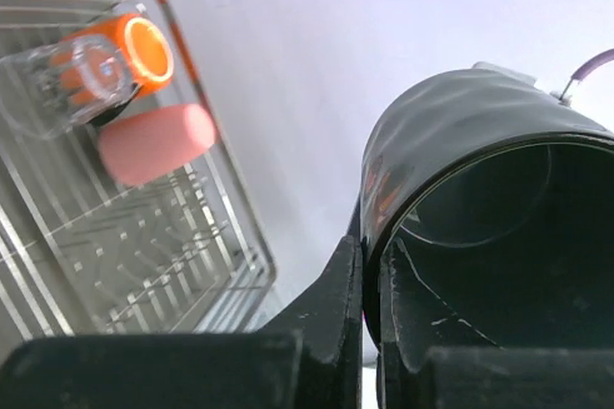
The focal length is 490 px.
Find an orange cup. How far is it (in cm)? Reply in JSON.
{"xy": [139, 39], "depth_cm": 51.7}
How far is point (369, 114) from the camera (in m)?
0.750
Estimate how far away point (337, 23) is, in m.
0.704
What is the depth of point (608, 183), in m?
0.155
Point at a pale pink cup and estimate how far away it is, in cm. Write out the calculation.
Position in the image: (146, 145)
Edges: (103, 160), (214, 127)
Span in the image = √((214 − 103)² + (160 − 127)²) = 116 px
Physical span ≈ 12.5 cm
Depth = focal length × physical span ÷ span in the image = 490 × 12.5 ÷ 116 = 52.8 cm
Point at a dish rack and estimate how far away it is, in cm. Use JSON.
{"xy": [78, 252], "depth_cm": 50.5}
